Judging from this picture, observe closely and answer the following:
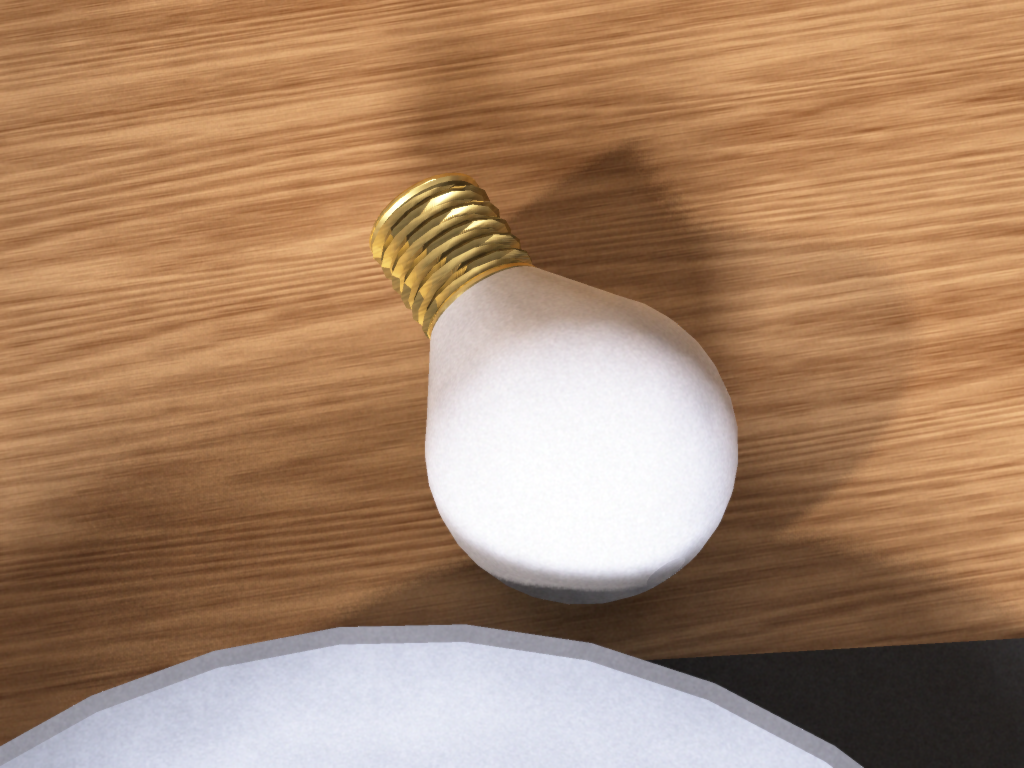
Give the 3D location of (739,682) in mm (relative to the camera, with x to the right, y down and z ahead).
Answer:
(43, 56, 318)

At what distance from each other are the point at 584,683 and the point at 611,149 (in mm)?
141

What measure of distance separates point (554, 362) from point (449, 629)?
1.91 inches

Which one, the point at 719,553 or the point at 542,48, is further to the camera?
the point at 542,48

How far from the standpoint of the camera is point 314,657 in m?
0.279

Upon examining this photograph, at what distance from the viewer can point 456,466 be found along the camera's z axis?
0.294 metres

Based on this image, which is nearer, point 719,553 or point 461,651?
point 461,651

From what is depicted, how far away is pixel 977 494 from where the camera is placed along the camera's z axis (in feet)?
1.098

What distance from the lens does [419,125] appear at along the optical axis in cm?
38.1

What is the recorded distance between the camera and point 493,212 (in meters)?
0.331

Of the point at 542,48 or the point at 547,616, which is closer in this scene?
the point at 547,616

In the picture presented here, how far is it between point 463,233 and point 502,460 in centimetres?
5.5

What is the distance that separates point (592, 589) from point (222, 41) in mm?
171

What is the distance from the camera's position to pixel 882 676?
0.317 metres

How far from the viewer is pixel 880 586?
32.7 cm

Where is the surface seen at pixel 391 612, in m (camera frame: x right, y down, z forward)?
(-0.023, 0.044, 0.330)

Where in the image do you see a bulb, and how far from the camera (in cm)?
(554, 408), 28.5 cm

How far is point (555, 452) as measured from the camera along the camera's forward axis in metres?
0.284
